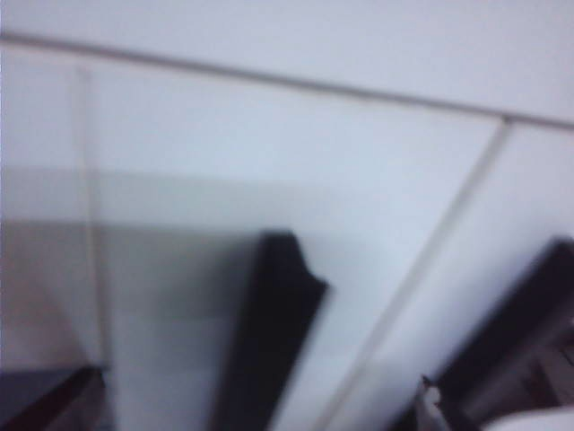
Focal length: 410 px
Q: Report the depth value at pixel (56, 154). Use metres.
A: Approximately 0.057m.
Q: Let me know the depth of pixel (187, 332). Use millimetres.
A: Approximately 89mm.
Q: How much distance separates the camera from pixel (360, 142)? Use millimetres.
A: Approximately 67mm.
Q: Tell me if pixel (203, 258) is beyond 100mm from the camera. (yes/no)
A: No.
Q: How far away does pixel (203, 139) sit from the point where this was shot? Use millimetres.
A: Approximately 60mm.
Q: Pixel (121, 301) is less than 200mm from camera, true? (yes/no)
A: Yes.
